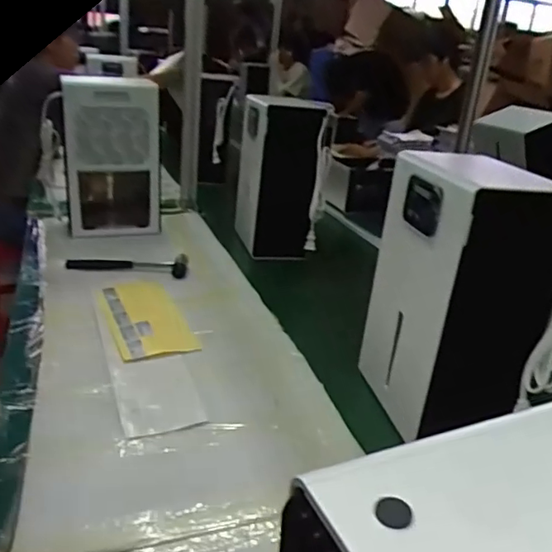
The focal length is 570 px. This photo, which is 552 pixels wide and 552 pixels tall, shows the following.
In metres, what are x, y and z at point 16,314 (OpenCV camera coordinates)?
(-0.464, 0.069, 1.016)

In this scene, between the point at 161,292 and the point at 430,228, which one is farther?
the point at 161,292

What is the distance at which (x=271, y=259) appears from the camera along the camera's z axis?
1.343 m

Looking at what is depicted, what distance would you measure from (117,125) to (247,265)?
0.439 metres

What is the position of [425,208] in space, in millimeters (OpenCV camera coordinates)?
(179, -80, 675)

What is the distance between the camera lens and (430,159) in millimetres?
732

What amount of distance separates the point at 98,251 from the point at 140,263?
0.162 meters

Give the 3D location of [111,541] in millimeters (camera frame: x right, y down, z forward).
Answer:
(-161, 259, 552)

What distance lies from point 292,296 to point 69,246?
1.761 feet

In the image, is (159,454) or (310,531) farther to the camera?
(159,454)

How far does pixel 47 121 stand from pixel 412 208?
897mm

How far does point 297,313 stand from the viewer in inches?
48.93

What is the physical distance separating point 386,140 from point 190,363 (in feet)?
6.190

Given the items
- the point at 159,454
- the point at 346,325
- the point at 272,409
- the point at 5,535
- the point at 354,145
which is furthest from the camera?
the point at 354,145

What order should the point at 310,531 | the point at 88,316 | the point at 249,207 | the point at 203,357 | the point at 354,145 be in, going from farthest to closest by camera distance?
the point at 354,145, the point at 249,207, the point at 88,316, the point at 203,357, the point at 310,531

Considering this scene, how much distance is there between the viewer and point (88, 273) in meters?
1.149

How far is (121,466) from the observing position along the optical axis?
634 millimetres

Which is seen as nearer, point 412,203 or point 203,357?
point 412,203

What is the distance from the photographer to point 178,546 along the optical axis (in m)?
0.547

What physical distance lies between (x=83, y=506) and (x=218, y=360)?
323mm

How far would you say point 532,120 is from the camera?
1.450 metres

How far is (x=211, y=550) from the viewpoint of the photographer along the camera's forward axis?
1.795ft

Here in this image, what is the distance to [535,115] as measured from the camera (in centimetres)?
147.1
